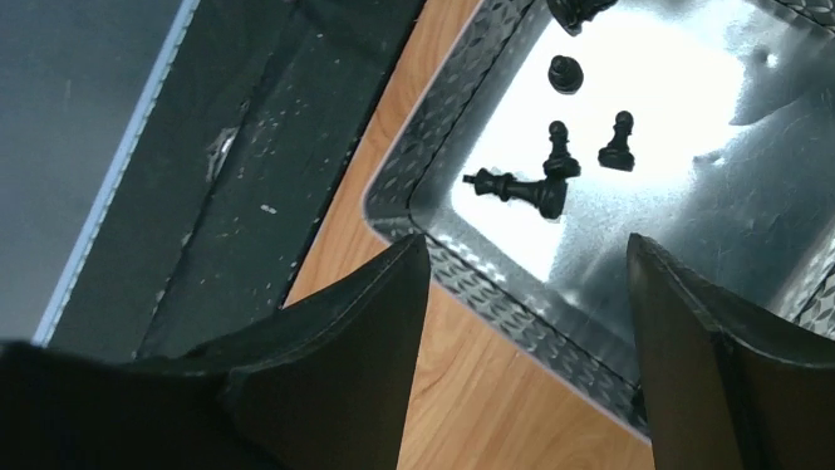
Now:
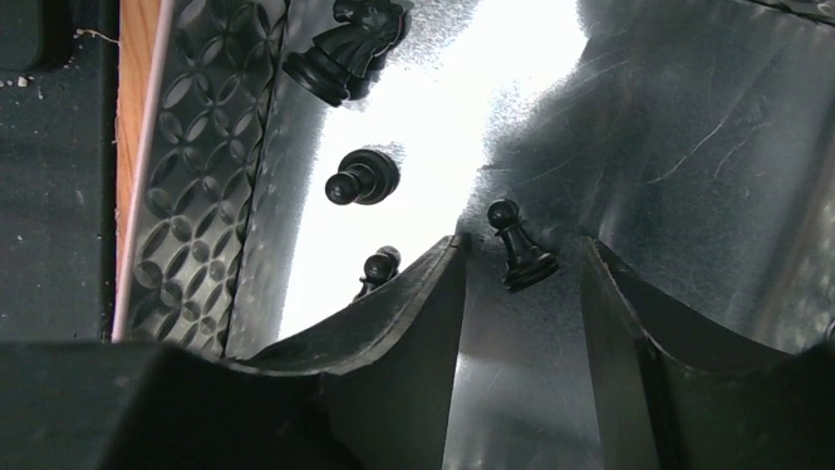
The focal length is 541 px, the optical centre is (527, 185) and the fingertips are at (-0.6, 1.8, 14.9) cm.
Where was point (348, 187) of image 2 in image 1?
[563, 64]
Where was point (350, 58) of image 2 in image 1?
[585, 0]
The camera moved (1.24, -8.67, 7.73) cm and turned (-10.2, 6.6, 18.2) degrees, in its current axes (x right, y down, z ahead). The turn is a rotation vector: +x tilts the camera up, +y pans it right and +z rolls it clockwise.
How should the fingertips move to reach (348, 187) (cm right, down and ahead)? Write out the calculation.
Match in image 1: (563, 64)
Lens distortion: small
With the camera's turn undone = (563, 64) rotated by (10.2, -6.6, -18.2) degrees = (444, -37)
Parallax in y = -37 - 187 = -224 px
Pixels from centre = -37 - 185 = -222 px
Depth = (focal length · move down - pixels from centre · move ahead) / parallax = (541 · (-8.67) - (-222) · 7.73) / (-224) = (-4690.47 - (-1716.06)) / (-224) = -2974.41 / (-224) = 13.3 cm
Right of the camera = (x - centre x) · depth / focal length = (348 - 527) · 13.3 / 541 = -4.4 cm
Down from the camera = (y - centre y) · depth / focal length = (187 - 185) · 13.3 / 541 = 0.0 cm
Offset = (right, down, depth) - fingertips = (-4.4, 0.0, 13.3) - (-0.6, 1.8, 14.9) = (-3.8, -1.8, -1.6) cm
Is that point where the fingertips would close? no
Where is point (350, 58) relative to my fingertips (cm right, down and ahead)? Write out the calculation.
Match in image 1: (585, 0)
Lens distortion: small
With the camera's turn undone = (585, 0) rotated by (10.2, -6.6, -18.2) degrees = (444, -114)
Parallax in y = -114 - 58 = -172 px
Pixels from centre = -114 - 185 = -299 px
Depth = (focal length · move down - pixels from centre · move ahead) / parallax = (541 · (-8.67) - (-299) · 7.73) / (-172) = (-4690.47 - (-2311.27)) / (-172) = -2379.2 / (-172) = 13.8 cm
Right of the camera = (x - centre x) · depth / focal length = (350 - 527) · 13.8 / 541 = -4.5 cm
Down from the camera = (y - centre y) · depth / focal length = (58 - 185) · 13.8 / 541 = -3.2 cm
Offset = (right, down, depth) - fingertips = (-4.5, -3.2, 13.8) - (-0.6, 1.8, 14.9) = (-3.9, -5.0, -1.1) cm
Is that point where the fingertips would close? no
